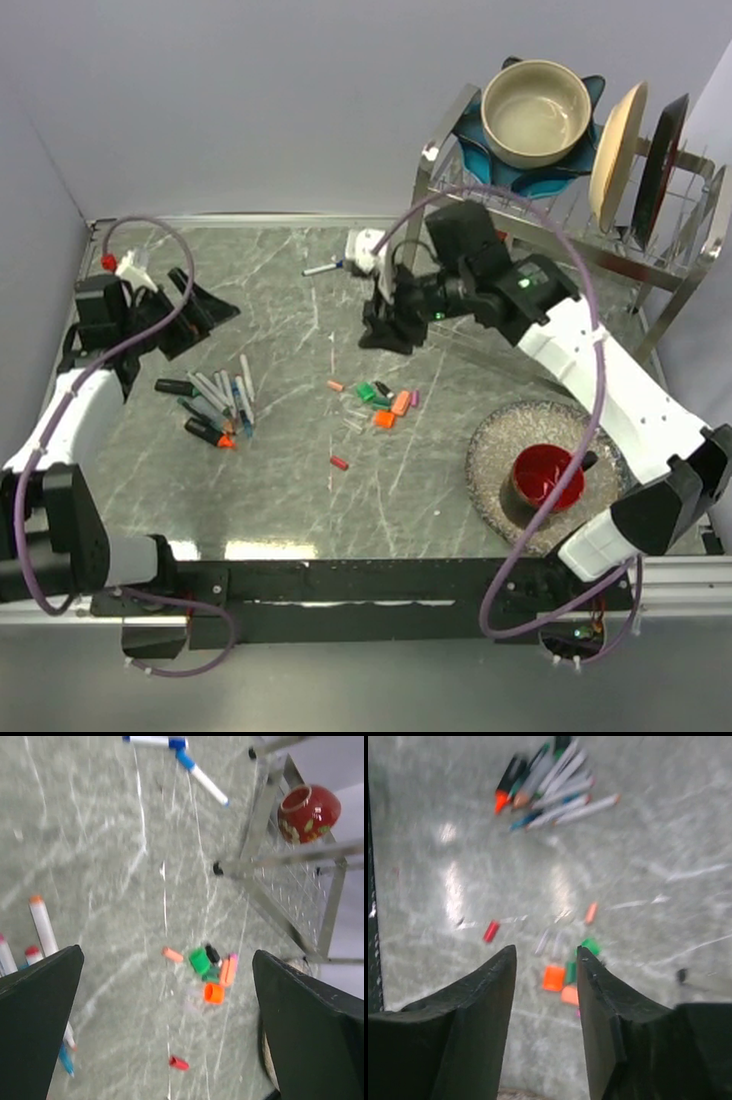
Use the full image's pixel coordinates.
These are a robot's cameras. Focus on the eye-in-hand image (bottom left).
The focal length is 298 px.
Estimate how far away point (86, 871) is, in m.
0.309
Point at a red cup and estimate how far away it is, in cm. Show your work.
Location: (309, 808)
Edges: (290, 791), (323, 835)
Apparent span = √((323 − 290)² + (835 − 791)²) = 55 px
True span ≈ 10.2 cm
Depth = focal length × true span ÷ apparent span = 298 × 10.2 ÷ 55 = 55.3 cm
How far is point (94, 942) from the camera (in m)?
0.315
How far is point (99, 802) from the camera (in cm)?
32.2
